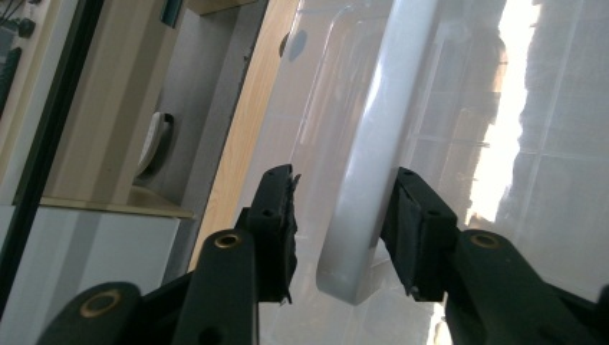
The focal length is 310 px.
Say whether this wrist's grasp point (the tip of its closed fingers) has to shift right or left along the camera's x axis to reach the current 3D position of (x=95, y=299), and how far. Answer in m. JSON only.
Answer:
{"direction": "left", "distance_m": 0.049}

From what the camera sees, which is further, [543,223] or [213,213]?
[213,213]

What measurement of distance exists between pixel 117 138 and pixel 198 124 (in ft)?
1.556

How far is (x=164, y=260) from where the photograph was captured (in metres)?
1.441

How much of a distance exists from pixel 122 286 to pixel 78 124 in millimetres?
1338

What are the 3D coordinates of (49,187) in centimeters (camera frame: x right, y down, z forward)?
(-90.3, 5.8, 109.6)

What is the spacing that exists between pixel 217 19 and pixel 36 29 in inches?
35.07

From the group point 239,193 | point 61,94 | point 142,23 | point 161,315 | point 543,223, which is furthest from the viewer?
point 142,23

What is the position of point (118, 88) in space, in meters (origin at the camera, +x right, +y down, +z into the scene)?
(-0.722, -0.323, 1.204)

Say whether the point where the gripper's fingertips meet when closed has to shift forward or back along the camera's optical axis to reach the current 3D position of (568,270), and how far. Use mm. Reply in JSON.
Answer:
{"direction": "forward", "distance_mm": 104}

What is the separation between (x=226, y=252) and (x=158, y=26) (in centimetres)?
147.2

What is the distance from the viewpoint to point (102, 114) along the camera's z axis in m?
1.178

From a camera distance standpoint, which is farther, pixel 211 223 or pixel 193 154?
pixel 193 154

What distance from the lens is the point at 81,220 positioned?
1.160m

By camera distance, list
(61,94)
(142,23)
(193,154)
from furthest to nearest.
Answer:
(193,154) → (142,23) → (61,94)

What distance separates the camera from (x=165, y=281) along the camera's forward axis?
1459 millimetres

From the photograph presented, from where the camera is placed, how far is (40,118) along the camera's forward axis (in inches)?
40.11

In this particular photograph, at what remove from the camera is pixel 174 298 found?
6.7 centimetres

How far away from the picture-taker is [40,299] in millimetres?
1107

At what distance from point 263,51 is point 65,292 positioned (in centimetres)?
125.0

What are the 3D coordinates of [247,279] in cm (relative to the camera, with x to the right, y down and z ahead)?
(-1.1, 2.1, 6.0)

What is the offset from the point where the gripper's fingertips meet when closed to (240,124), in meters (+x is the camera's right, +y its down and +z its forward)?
(-0.108, -0.079, 0.370)

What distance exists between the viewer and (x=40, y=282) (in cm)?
109.9

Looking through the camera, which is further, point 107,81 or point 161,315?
point 107,81

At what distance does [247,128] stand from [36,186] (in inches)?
28.29

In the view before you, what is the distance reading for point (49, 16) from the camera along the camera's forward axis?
3.329 feet

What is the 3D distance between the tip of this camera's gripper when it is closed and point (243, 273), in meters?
0.057
